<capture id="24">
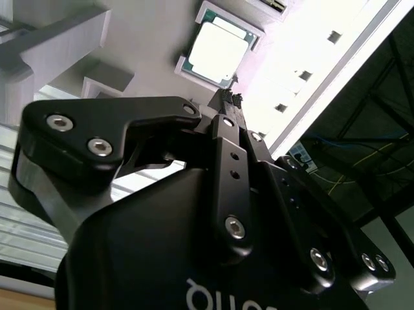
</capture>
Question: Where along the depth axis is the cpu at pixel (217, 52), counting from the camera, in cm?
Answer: about 21.8 centimetres

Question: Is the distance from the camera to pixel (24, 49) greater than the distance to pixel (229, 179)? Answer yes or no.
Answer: yes

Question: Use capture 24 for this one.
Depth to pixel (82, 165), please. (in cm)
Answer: about 6.8 centimetres

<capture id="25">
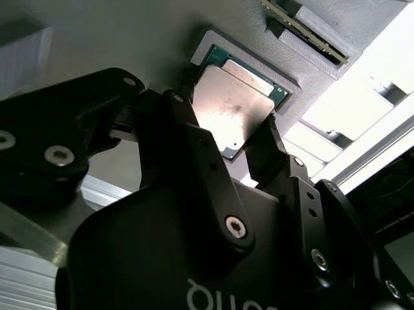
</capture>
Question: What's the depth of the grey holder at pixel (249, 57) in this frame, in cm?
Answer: about 12.4 centimetres

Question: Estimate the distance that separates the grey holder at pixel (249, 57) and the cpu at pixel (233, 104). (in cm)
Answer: about 2.4 centimetres

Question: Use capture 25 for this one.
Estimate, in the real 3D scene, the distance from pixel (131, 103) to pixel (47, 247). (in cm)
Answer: about 6.3 centimetres

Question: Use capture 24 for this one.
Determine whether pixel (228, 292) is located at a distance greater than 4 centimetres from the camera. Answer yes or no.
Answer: yes

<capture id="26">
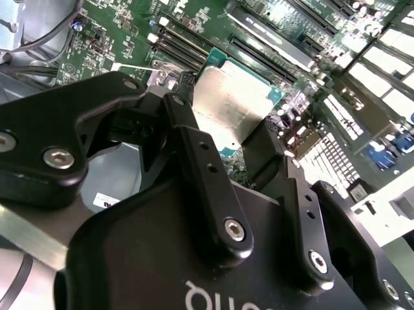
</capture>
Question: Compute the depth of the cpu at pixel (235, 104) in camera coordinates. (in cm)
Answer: about 14.6 centimetres

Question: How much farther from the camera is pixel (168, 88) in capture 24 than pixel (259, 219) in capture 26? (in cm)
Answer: 16.7 centimetres

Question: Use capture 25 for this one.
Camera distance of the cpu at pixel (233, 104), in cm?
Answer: about 13.5 centimetres

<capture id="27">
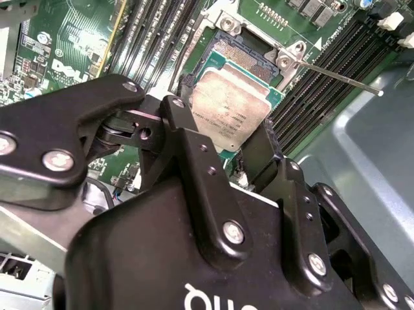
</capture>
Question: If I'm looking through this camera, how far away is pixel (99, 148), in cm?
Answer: about 10.0 centimetres

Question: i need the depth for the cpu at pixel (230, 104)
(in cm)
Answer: about 14.4 centimetres

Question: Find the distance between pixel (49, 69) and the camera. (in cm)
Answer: about 18.2 centimetres

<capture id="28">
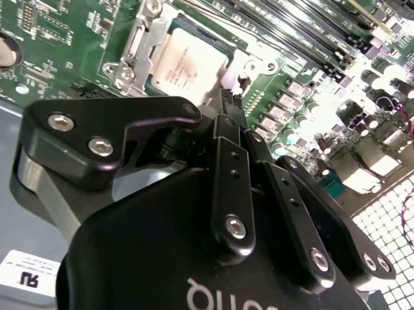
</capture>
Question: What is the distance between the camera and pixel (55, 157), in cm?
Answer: about 7.0 centimetres

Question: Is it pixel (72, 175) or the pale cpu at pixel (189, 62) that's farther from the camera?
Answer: the pale cpu at pixel (189, 62)

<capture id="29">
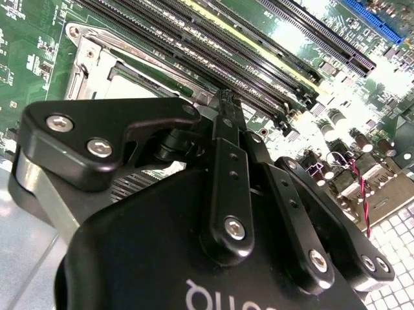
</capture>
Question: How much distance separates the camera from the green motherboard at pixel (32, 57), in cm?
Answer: about 15.3 centimetres

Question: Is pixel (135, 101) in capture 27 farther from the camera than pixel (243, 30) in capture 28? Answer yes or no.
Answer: no

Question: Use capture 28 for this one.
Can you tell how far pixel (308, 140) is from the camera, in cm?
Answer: about 20.8 centimetres

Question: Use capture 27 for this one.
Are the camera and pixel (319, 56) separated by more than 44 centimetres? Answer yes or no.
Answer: no

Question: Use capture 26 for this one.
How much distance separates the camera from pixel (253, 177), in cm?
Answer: about 14.3 centimetres

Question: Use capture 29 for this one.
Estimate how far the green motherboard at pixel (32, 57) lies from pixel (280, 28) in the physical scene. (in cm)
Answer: about 14.6 centimetres

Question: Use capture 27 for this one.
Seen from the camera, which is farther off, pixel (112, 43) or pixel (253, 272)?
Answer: pixel (112, 43)

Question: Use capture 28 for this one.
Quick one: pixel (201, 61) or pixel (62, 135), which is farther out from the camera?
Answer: pixel (201, 61)

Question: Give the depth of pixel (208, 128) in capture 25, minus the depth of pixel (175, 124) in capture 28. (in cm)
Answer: 3.7 centimetres

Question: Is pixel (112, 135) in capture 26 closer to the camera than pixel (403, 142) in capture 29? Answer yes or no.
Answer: yes

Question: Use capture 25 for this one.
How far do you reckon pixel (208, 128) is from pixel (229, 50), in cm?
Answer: about 4.3 centimetres

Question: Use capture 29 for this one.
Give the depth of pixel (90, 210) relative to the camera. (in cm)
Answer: about 6.9 centimetres

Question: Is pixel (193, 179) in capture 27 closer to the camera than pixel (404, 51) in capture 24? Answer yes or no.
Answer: yes

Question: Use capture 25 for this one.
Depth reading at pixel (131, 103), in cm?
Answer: about 10.6 centimetres

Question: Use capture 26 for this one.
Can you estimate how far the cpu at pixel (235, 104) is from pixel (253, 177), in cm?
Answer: about 4.3 centimetres

